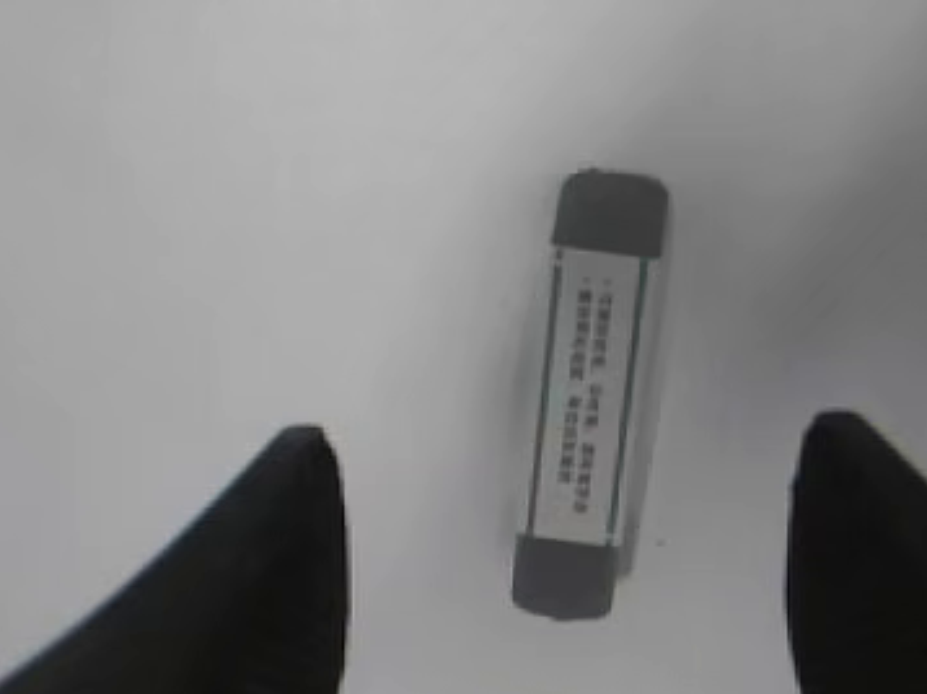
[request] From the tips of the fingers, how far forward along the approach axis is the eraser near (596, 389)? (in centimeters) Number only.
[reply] 5.7
